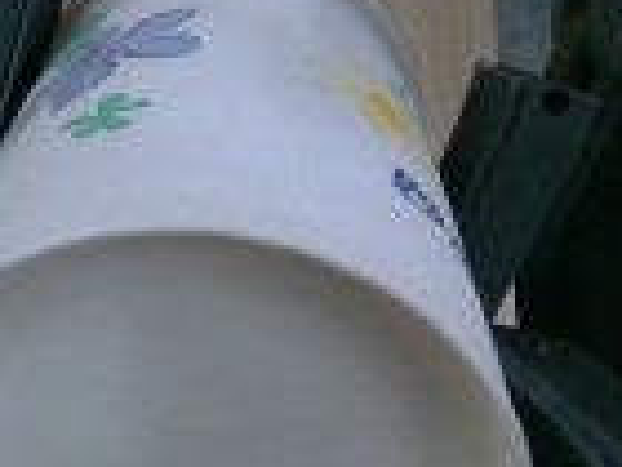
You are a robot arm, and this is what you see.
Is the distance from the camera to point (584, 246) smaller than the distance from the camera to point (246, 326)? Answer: No.
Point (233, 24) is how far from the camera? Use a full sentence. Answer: The estimated depth of point (233, 24) from the camera is 94 millimetres.
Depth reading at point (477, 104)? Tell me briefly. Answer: By my estimate, point (477, 104) is 126 millimetres from the camera.
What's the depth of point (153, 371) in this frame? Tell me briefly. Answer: Looking through the camera, point (153, 371) is about 64 millimetres away.
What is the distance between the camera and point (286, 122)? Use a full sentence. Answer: The distance between the camera and point (286, 122) comes out to 78 millimetres.
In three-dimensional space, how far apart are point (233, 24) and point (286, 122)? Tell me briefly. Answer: Going straight from point (233, 24) to point (286, 122) covers 21 millimetres.
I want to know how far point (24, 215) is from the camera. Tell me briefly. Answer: The camera sees point (24, 215) at a depth of 65 millimetres.
